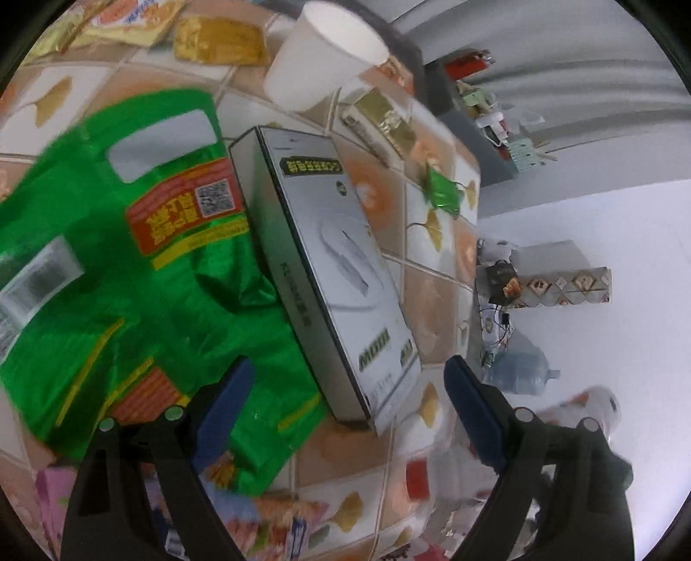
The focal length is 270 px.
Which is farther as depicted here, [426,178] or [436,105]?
[436,105]

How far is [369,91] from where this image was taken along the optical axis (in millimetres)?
203

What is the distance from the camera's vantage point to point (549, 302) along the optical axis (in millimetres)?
1191

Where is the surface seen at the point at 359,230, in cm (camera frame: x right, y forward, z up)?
(0.9, 17.3, 4.1)

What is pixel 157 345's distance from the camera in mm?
108

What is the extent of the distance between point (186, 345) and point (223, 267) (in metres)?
0.046

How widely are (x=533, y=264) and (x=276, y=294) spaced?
1808 millimetres

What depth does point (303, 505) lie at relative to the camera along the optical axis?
0.479ft

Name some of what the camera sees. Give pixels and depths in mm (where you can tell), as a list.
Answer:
- green bag (129, 276)
- grey box (337, 276)
- white paper cup (324, 56)
- gold packet (220, 45)
- small green packet (440, 192): 276 mm

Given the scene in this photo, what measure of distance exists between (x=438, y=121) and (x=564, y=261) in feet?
5.161

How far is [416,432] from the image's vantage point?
0.241 meters

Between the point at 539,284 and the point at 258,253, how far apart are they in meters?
1.588

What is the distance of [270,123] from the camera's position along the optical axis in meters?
0.167

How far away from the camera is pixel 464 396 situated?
0.086 metres

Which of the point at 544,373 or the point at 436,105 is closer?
the point at 436,105

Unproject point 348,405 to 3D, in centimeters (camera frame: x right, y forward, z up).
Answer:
(0.2, 15.5, -7.1)

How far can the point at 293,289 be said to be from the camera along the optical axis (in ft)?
0.458
